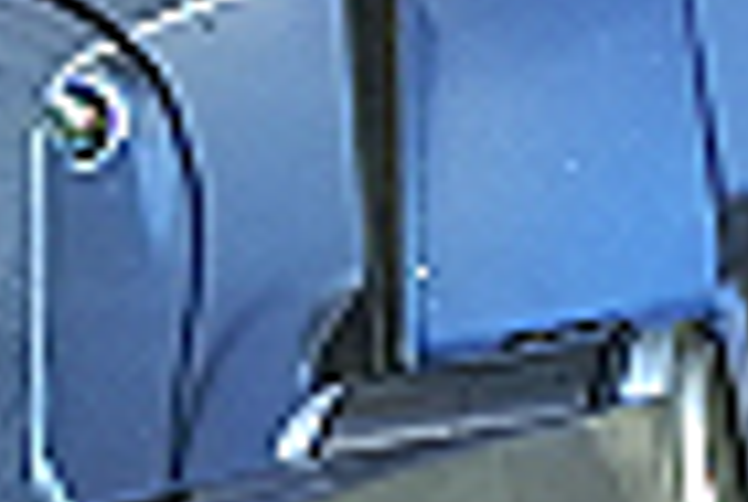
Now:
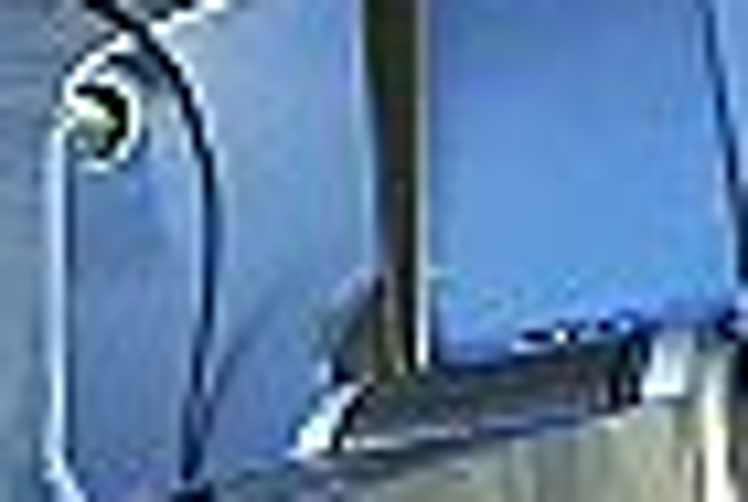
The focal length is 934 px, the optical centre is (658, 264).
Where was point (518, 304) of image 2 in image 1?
[505, 304]
